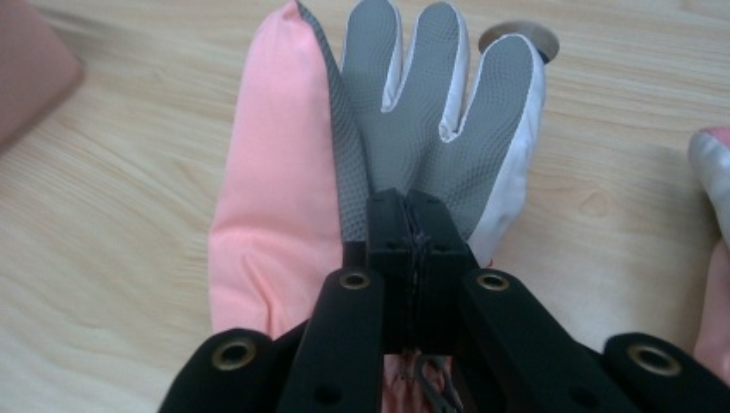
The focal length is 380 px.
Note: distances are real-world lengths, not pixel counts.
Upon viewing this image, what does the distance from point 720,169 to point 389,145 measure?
12.0cm

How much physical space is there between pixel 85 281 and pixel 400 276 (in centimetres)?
19.5

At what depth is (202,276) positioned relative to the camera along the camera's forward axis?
0.617ft

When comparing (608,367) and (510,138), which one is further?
(510,138)

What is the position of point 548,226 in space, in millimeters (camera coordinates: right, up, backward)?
(87, -10, -177)

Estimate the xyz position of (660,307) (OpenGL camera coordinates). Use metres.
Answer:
(0.121, -0.042, -0.152)

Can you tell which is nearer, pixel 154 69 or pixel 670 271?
pixel 670 271

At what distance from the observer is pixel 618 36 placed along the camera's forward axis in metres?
0.24

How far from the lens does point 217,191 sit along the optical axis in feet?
0.70

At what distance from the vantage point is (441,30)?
0.15 meters

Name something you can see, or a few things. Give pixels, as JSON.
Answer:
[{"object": "pink glove", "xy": [276, 214]}]

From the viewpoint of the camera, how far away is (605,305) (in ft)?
0.51

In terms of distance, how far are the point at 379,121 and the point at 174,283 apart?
0.13 meters

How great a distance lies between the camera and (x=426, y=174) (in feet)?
0.41

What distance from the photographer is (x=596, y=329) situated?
0.15 meters

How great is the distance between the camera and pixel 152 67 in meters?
0.29

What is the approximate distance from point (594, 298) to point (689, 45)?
180 millimetres

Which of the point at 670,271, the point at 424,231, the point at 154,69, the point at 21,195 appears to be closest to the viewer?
the point at 424,231
